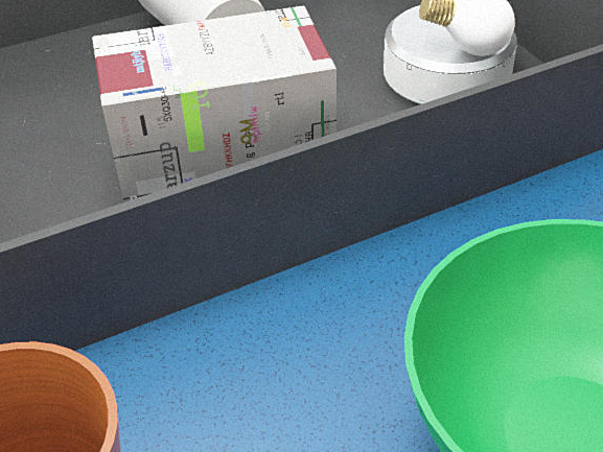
Query: Where along the depth axis is the box @ 212,95, counting from the camera? No need to be exact. Reply in plain English.
Result: Its depth is about 43 centimetres.
Query: What is the distance between the box @ 212,95 and the bulb @ 471,20, measured point to point? No need to be exact. Reply in plain English.
Result: Close to 17 centimetres.
Query: Tell me how far into the scene the bulb @ 471,20 sits, measured from the camera. No need to be exact. Reply in plain English.
Result: I'd estimate 51 centimetres.
